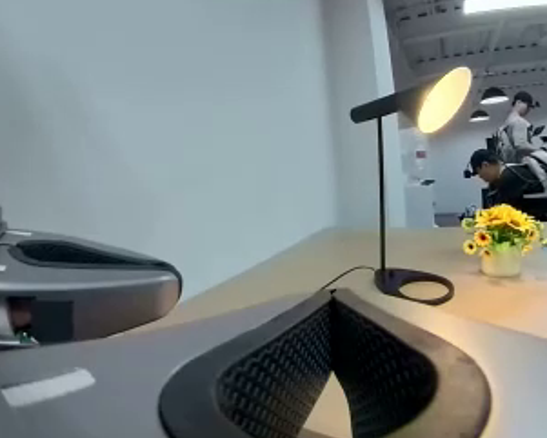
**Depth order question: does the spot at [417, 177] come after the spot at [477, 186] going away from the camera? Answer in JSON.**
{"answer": false}

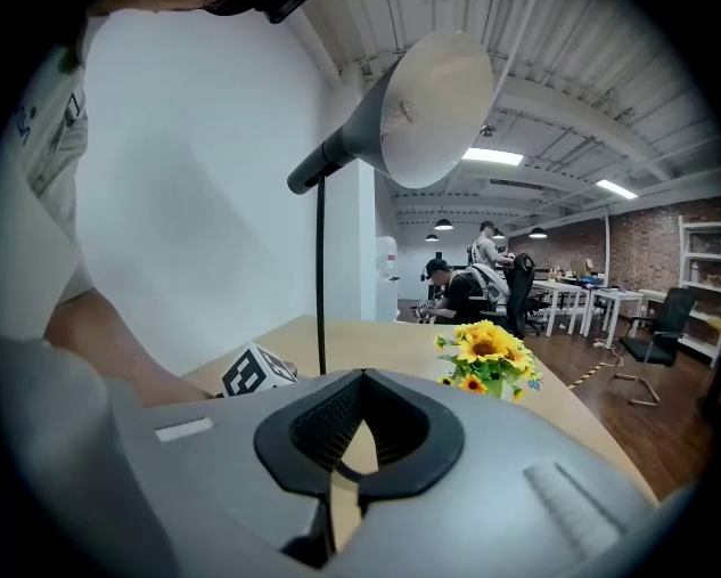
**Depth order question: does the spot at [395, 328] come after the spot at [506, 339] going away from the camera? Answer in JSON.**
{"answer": true}

